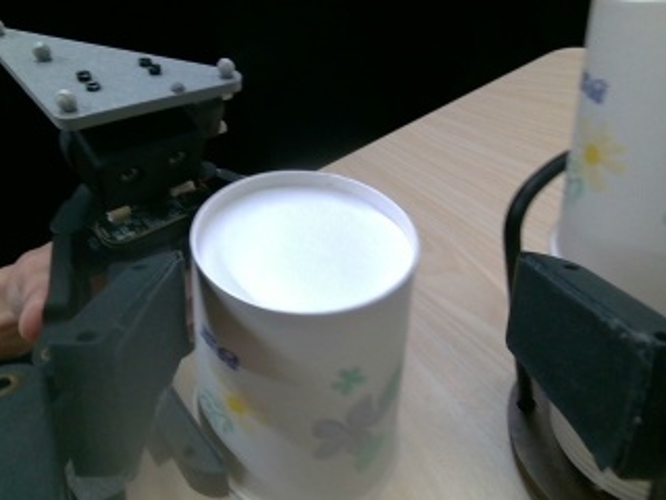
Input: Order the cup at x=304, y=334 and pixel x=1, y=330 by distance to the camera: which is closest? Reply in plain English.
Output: Looking at the cup at x=304, y=334 and pixel x=1, y=330, what sits nearer the lens is the cup at x=304, y=334.
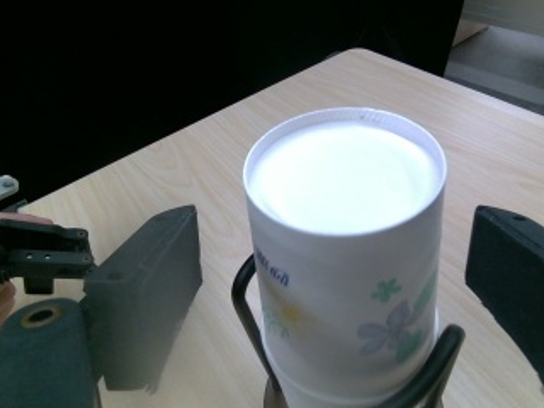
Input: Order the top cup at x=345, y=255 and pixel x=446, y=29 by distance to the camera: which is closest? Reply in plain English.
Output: Looking at the top cup at x=345, y=255 and pixel x=446, y=29, what sits nearer the lens is the top cup at x=345, y=255.
